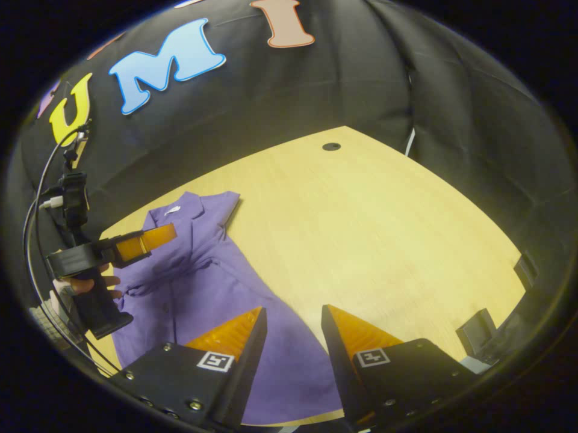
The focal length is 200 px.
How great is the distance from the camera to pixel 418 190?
0.329m

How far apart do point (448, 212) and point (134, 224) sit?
896 mm

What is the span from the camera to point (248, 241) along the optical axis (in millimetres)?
350

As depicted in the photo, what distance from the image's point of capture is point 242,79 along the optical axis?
428 mm

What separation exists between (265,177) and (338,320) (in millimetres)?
449

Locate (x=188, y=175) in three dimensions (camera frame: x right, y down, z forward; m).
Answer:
(-0.360, -0.166, 0.611)

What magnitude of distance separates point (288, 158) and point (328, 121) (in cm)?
26.3

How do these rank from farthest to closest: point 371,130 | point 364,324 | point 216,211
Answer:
point 371,130
point 216,211
point 364,324

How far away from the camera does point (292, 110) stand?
1.842 ft

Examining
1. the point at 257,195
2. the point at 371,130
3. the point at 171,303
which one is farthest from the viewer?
the point at 371,130

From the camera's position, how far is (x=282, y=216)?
0.377 m

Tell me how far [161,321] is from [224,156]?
0.580 meters

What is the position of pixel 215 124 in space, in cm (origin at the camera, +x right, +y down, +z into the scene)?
(-22.9, -33.0, 51.3)

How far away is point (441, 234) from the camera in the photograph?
24.7 cm

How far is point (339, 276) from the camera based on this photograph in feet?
0.840

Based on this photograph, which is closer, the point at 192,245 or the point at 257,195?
the point at 192,245

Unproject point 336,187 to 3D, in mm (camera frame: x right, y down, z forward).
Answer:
(101, -71, 401)

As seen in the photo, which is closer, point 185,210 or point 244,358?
point 244,358

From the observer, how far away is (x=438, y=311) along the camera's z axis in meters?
0.168

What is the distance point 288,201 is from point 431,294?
1.087 feet

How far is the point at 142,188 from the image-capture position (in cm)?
56.5

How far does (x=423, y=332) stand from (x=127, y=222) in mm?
925

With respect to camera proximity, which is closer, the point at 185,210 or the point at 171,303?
the point at 171,303
